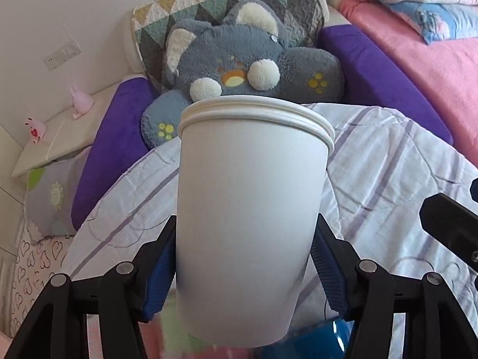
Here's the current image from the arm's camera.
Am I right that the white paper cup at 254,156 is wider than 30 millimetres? yes
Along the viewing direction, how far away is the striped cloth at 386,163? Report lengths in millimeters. 213 millimetres
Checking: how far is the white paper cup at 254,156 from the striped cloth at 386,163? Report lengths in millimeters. 189 millimetres
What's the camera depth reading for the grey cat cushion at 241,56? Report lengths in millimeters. 668 millimetres
